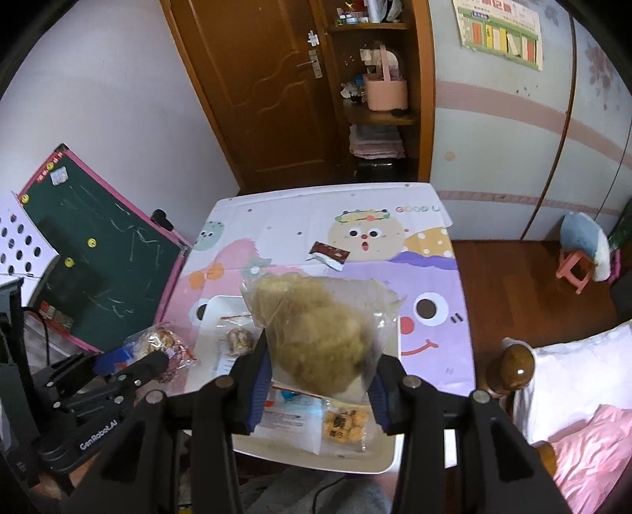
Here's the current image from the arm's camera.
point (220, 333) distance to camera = 405 millimeters.
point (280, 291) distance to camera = 121 millimeters.
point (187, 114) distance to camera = 1086 millimeters.
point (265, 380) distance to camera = 93 millimeters.
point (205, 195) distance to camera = 1383 millimeters.
